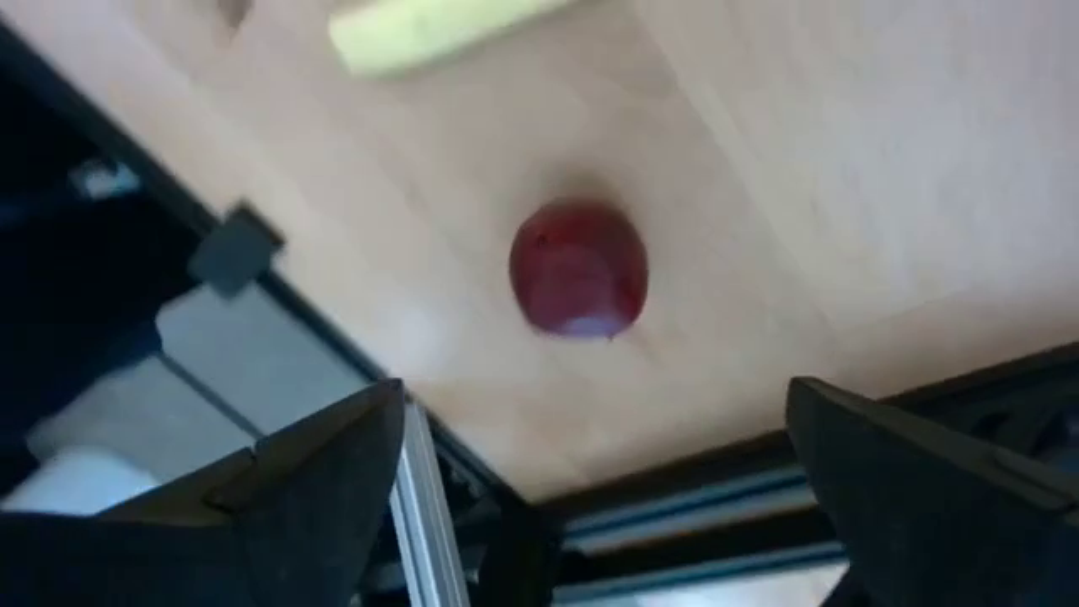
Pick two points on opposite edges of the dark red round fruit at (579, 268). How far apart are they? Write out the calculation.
True size ≈ 4.2 cm
Edge pixels: (511, 268), (646, 268)
Size in pixels = 646 − 511 = 135 px
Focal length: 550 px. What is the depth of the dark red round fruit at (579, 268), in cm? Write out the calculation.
Depth = focal length × true size / size in pixels = 550 × 4.2 / 135 = 17.1 cm
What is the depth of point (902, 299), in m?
0.179
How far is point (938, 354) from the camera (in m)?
0.187
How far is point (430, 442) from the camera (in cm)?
27.3
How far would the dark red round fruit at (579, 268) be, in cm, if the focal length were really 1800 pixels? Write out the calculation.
Depth = focal length × true size / size in pixels = 1800 × 4.2 / 135 = 56.0 cm
